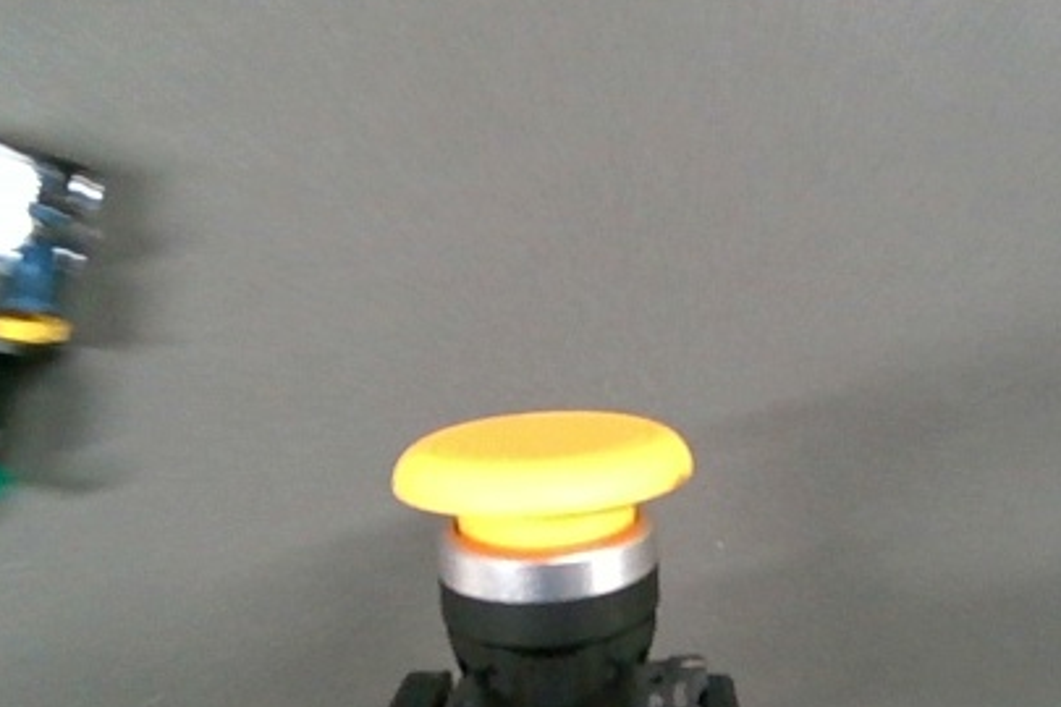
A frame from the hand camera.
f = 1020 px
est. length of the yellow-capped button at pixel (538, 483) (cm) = 3.8
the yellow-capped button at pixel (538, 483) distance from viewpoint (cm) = 12.6
